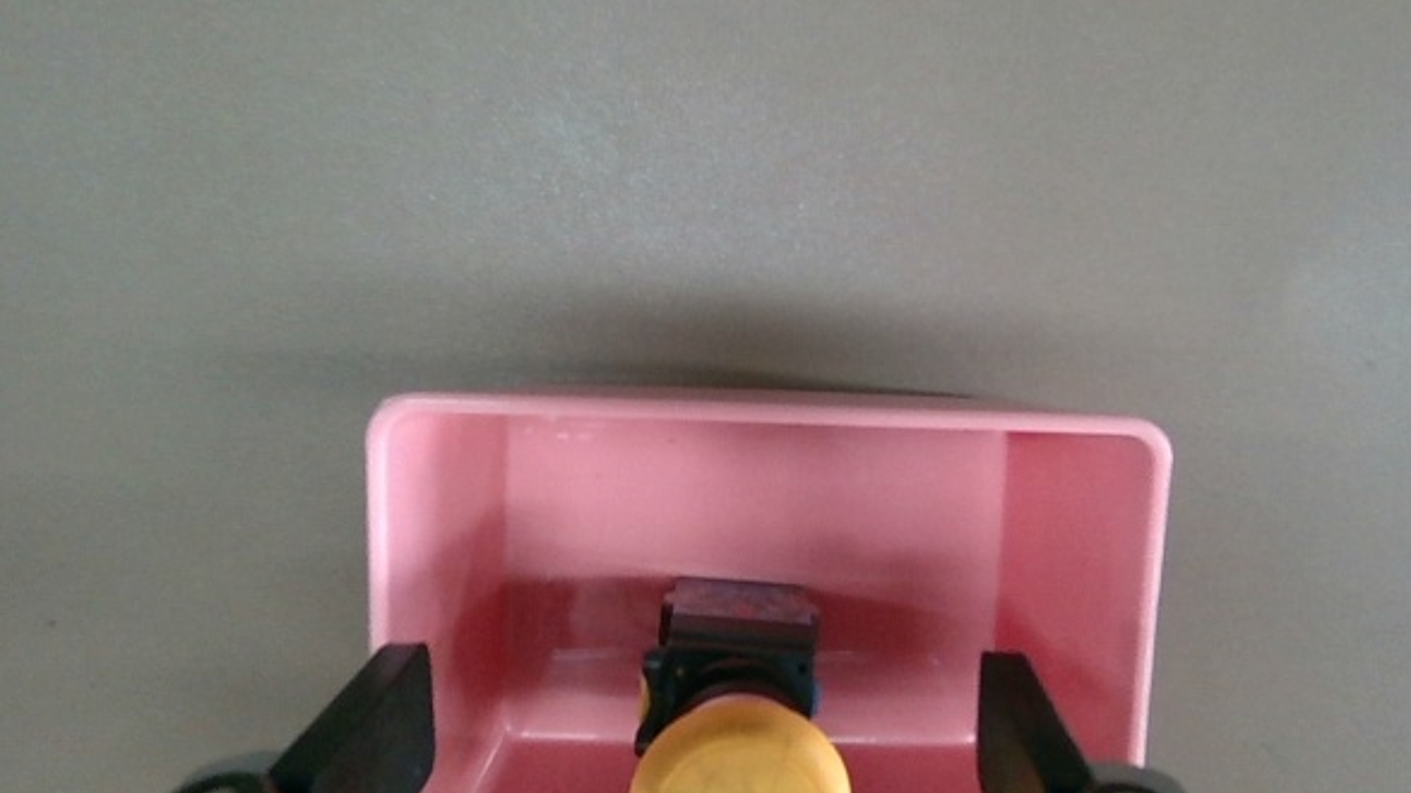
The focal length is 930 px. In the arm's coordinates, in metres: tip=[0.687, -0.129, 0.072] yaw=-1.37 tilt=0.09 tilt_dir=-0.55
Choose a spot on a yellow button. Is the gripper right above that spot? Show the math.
Yellow button: pixel (739, 789)
Spot straight below the gripper: (712, 556)
Offset right in the picture ≈ 0.004 m
Offset up in the picture ≈ -0.018 m
Picture right, in the arm's axes = (cos(yaw), sin(yaw)) = (cos(-1.37), sin(-1.37)) = (0.199, -0.980)
Picture up, in the arm's axes = (-sin(yaw), cos(yaw)) = (0.980, 0.199)
Move = offset right × picture right + offset up × picture up = 0.004 × (0.199, -0.980) + (-0.018) × (0.980, 0.199) = (-0.017, -0.008) m
Goal = tip + move = (0.687, -0.129) + (-0.017, -0.008) = (0.670, -0.137) m
Length of the move = √((-0.017)² + (-0.008)²) = 0.019 m
Lined up (within 0.02 m)? 0.019 < 0.02, so yes
